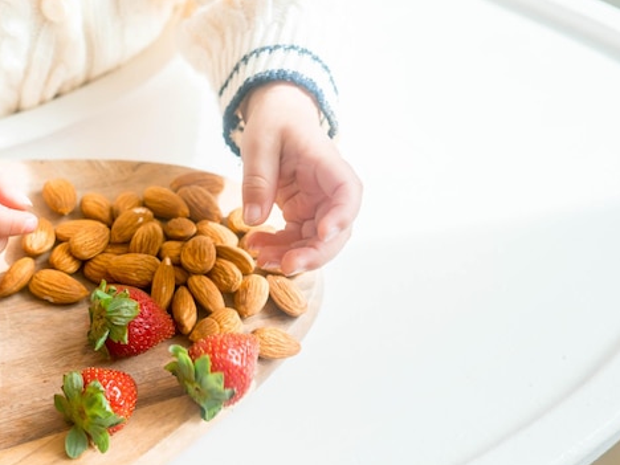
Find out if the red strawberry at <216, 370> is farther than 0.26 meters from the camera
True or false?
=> True.
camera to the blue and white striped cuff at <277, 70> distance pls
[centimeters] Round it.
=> 62 centimeters.
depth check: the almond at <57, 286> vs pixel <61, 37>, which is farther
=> Pixel <61, 37>.
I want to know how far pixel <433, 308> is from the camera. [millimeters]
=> 580 millimeters.
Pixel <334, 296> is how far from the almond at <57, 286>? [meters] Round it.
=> 0.12 meters.
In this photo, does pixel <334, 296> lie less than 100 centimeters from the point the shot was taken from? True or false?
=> True.
